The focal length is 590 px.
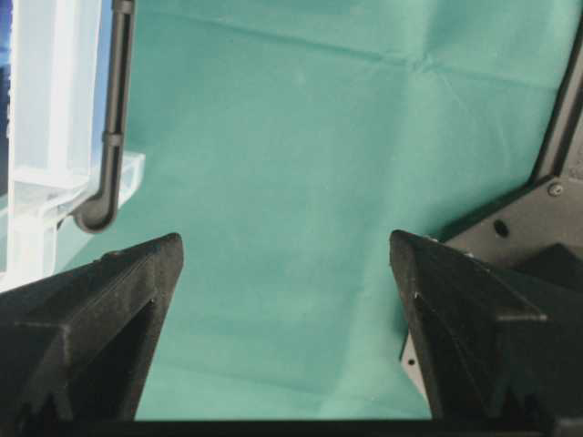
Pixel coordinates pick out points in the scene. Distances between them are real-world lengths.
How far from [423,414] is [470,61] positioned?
0.834 feet

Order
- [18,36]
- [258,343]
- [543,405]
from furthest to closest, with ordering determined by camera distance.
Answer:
[258,343]
[18,36]
[543,405]

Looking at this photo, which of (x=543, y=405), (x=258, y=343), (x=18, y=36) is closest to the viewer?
(x=543, y=405)

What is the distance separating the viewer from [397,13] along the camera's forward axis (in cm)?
35.4

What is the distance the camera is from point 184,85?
371 mm

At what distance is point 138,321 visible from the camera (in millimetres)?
131

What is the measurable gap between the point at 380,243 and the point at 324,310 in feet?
0.206

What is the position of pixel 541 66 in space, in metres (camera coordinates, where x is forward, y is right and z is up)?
(0.360, 0.154, 0.097)

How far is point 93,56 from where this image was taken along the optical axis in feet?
0.716

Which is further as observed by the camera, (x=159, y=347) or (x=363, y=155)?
(x=159, y=347)

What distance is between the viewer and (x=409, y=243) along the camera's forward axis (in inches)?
5.55

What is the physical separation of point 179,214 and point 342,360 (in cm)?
15.8

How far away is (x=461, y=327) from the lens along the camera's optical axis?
0.365ft

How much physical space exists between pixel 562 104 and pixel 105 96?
26.9 cm

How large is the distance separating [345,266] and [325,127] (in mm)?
97

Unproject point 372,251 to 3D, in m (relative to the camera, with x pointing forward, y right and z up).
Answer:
(0.402, 0.057, -0.017)

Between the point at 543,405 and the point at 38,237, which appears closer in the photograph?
the point at 543,405

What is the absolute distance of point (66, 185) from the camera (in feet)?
0.729

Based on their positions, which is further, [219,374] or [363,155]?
[219,374]

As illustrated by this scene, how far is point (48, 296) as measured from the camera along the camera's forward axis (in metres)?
0.102

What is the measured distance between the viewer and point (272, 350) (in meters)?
0.429

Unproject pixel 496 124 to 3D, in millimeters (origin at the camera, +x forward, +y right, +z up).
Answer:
(372, 131, 64)

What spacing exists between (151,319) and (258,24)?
266mm
